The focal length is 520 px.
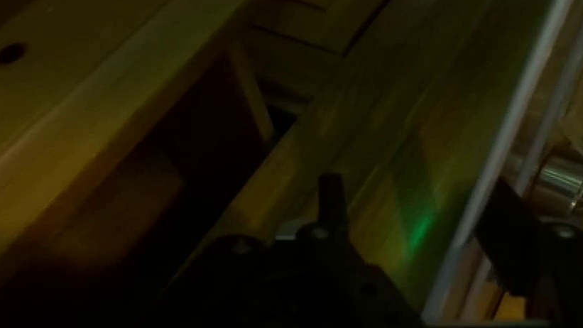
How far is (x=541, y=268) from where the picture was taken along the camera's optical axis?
11.6cm

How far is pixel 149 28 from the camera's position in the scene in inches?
8.23

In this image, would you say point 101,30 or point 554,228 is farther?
point 101,30

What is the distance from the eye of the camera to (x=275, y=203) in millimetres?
239

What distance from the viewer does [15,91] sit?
0.20 meters

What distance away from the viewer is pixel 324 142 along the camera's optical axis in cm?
25.4

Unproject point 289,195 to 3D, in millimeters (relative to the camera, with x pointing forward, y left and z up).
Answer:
(238, 1, -14)

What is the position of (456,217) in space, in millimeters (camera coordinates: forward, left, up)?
(172, -55, -18)

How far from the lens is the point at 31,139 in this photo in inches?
7.24

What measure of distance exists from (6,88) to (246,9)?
9.6cm

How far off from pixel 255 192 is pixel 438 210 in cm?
10.0

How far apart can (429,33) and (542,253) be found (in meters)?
0.16

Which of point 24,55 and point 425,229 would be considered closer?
point 425,229

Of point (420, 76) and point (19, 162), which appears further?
point (420, 76)

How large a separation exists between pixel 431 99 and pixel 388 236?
0.200ft

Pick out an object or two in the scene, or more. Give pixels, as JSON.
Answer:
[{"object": "white coat hanger", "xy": [539, 56]}]

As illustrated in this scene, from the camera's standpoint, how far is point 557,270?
0.10 meters

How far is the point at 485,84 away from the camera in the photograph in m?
0.20
